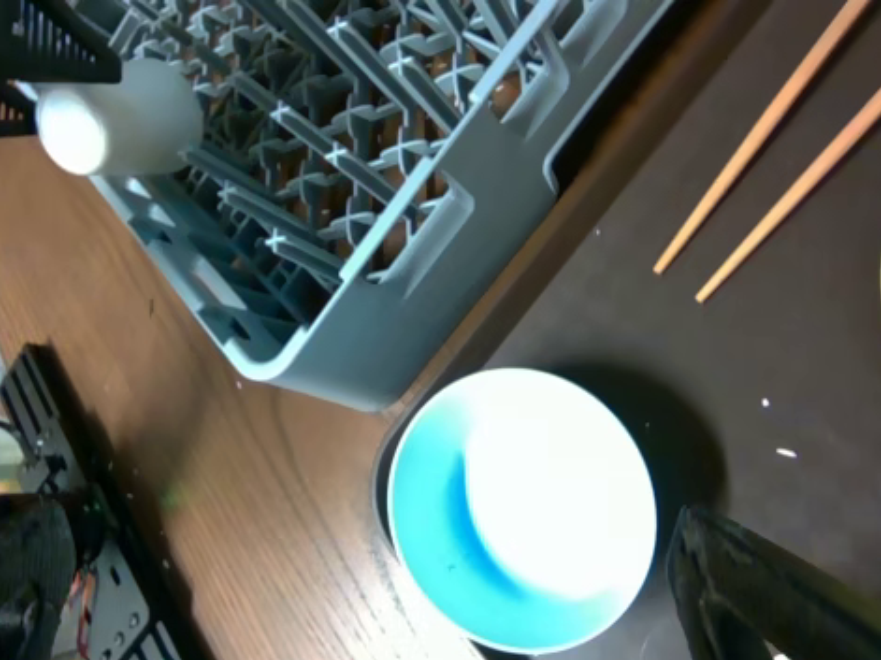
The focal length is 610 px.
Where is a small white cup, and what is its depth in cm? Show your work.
Pixel: (120, 128)
Edge pixels: (40, 138), (199, 106)
Apparent size = √((199 - 40)² + (138 - 106)²) = 162 px
Physical size ≈ 9.9 cm
Depth = focal length × physical size / apparent size = 610 × 9.9 / 162 = 37.3 cm
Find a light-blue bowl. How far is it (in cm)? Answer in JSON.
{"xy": [520, 619], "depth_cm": 27.1}
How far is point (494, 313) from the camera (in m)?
0.33
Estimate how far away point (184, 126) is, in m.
0.39
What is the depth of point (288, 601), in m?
0.38
